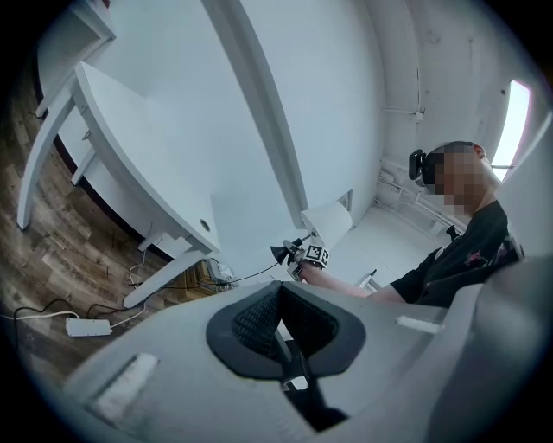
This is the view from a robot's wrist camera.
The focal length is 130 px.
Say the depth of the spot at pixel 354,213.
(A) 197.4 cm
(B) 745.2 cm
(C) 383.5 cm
A
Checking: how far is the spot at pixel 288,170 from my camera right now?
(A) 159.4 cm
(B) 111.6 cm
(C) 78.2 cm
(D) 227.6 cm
B
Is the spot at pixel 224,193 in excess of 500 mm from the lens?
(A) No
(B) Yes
B
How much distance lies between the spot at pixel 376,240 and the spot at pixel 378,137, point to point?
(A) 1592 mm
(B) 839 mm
A
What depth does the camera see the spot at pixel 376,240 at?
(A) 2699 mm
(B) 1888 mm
B
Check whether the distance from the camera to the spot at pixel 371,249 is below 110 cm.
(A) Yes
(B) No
B
